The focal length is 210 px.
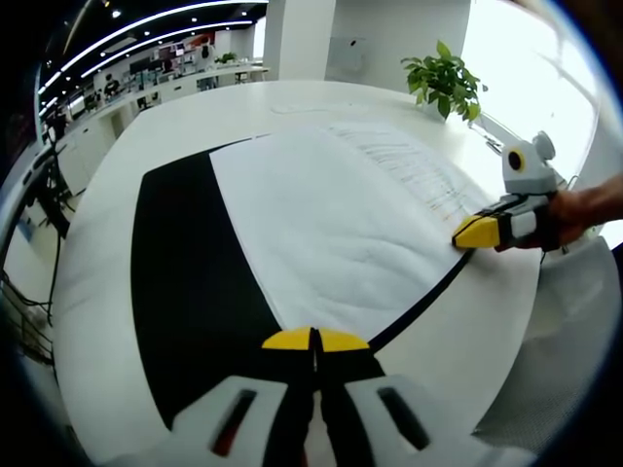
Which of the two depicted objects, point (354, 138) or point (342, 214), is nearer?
point (342, 214)

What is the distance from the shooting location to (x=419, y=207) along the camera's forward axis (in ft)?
0.671

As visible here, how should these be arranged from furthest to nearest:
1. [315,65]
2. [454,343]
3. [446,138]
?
[315,65] > [446,138] > [454,343]

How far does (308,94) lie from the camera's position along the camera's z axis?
1.840ft

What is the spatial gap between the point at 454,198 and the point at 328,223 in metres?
0.186

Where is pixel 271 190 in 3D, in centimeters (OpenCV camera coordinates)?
(-4.4, -4.5, 20.6)

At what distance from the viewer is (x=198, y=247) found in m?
0.153

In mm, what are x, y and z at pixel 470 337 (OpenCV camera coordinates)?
(134, 89, 120)

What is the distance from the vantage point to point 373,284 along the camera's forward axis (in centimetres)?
14.5

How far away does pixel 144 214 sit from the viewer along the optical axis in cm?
17.0

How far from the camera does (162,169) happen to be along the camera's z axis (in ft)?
0.745

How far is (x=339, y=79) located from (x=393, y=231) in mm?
3617

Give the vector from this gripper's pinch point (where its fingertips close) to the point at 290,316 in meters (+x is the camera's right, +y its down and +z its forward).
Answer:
(-0.019, -0.004, 0.010)

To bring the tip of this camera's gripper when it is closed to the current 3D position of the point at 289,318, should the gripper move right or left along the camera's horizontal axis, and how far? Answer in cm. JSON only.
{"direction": "left", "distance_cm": 1.9}

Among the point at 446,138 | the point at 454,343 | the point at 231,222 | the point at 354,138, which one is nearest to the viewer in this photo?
the point at 454,343

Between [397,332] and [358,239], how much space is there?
0.269ft

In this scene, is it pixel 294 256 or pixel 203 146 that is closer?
pixel 294 256

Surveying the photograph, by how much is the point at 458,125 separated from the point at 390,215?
1.048 metres

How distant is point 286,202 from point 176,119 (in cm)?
47.3

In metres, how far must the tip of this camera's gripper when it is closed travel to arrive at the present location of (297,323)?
0.016

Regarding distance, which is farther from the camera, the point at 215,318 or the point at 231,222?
the point at 231,222

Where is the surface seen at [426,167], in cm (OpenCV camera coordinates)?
(17.6, -10.2, 27.3)

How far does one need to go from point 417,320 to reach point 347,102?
622 millimetres

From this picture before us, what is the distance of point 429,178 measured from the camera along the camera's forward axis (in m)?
0.252

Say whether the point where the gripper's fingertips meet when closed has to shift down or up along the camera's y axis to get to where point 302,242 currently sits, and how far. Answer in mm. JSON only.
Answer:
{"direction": "up", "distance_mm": 51}

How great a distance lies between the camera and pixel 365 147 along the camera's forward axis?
0.285 metres

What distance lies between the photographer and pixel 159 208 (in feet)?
0.584
